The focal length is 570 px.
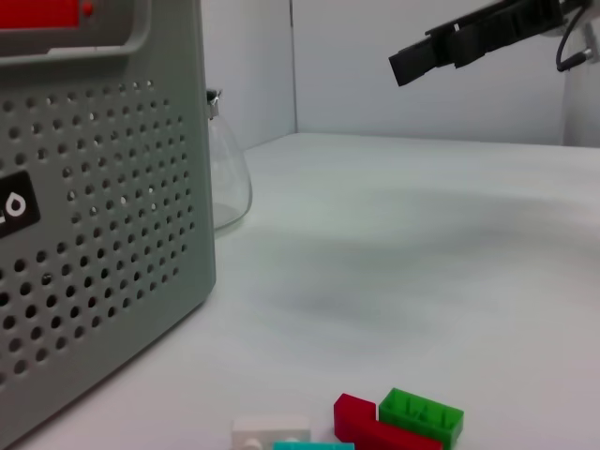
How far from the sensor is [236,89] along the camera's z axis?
790 mm

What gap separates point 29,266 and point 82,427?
0.081 m

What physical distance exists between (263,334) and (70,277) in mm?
119

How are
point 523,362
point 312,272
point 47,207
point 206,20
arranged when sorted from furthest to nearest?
point 206,20 > point 312,272 > point 523,362 > point 47,207

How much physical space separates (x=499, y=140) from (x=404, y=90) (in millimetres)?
154

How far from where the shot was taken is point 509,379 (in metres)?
0.281

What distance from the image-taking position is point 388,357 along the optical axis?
303 mm

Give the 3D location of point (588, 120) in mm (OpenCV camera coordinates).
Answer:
(390, -144, 765)

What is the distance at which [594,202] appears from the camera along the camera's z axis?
52.7 cm

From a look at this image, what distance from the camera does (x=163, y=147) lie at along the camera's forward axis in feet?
0.986

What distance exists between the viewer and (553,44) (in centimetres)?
75.4

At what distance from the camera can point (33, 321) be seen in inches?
9.42

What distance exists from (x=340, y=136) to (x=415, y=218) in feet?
1.339

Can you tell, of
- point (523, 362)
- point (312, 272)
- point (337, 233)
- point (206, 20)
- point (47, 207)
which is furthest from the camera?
point (206, 20)

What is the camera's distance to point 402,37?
83.0cm

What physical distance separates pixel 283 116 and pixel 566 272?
59.2cm

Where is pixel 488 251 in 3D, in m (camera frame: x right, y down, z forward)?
(0.146, 0.017, 0.431)

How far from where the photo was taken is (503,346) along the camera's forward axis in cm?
30.9

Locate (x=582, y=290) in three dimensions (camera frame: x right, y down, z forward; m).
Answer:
(0.182, 0.039, 0.364)

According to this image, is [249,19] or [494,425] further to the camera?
[249,19]

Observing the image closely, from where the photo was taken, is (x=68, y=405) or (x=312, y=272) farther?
(x=312, y=272)

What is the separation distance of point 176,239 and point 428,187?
0.348m

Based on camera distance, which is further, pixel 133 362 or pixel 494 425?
pixel 133 362
